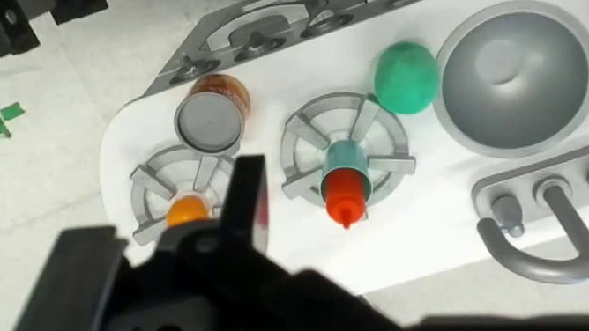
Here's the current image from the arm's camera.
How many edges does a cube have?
Twelve.
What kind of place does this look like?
It looks like a toy kitchen with a white countertop, stove burners and a sink.
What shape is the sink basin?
Round, like a bowl.
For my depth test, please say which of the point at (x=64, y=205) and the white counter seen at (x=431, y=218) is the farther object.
Looks like the point at (x=64, y=205).
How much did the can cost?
I can't tell from the photo.
